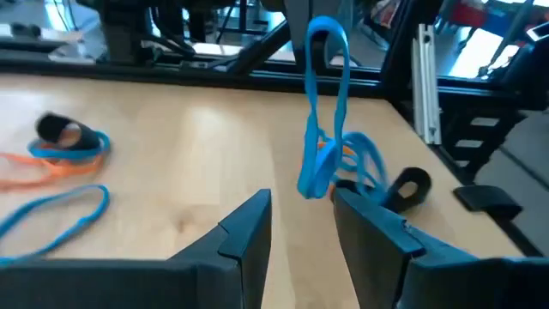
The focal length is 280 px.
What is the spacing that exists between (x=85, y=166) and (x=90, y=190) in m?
0.026

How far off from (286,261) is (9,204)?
0.642 ft

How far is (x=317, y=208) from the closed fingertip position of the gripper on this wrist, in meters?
0.119

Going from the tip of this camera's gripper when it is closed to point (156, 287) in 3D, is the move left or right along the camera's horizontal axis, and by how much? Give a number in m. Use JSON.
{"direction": "left", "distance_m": 0.026}

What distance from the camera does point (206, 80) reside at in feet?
1.199

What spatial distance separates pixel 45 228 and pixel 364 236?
0.673ft

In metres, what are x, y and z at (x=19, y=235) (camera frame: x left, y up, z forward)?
(0.163, -0.050, 0.174)

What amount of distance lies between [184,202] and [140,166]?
59 mm

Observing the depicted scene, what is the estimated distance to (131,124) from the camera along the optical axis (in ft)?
0.930

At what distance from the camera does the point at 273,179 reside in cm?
24.4

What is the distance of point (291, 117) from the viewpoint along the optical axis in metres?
0.335

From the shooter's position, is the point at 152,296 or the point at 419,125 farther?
the point at 419,125

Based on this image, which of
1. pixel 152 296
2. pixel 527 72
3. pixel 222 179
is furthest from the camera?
pixel 527 72

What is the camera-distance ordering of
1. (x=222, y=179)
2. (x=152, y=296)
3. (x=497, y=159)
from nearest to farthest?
(x=152, y=296) < (x=222, y=179) < (x=497, y=159)

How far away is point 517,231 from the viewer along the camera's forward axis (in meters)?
0.230

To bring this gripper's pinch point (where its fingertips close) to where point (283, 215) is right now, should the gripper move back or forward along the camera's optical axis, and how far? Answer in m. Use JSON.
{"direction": "forward", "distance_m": 0.105}

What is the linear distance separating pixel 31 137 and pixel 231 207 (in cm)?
19.7

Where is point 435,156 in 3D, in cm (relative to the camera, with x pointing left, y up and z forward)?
(-17.5, 0.1, 30.5)

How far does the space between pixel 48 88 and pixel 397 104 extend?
0.444 metres

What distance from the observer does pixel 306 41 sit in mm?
91

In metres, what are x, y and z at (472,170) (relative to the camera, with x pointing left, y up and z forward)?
(-0.353, -0.024, 0.498)

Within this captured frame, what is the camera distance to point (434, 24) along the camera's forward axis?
1.147 ft

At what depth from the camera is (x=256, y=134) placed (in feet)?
0.971

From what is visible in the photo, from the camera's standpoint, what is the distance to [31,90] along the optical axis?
0.309 metres

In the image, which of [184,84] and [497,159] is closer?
[184,84]

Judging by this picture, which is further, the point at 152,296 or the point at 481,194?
the point at 481,194

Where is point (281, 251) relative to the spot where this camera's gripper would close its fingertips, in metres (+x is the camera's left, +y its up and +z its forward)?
(0.007, -0.045, 0.079)
